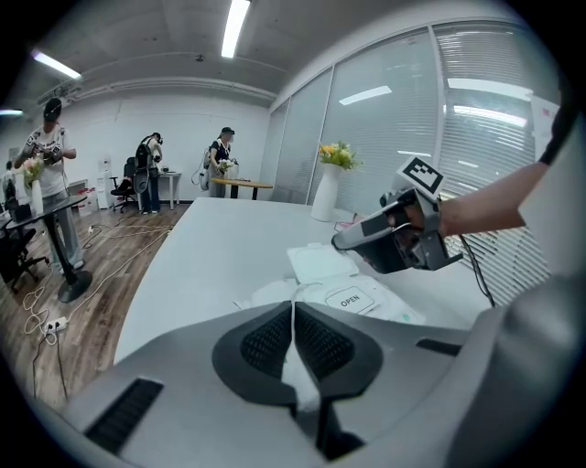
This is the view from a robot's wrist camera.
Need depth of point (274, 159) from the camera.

About 2.48 metres

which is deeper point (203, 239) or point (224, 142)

Point (224, 142)

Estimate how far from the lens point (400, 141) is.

About 0.64 metres

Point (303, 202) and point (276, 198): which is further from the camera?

Point (276, 198)

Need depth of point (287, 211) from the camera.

About 0.61 metres

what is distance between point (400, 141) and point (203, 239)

About 1.12 metres

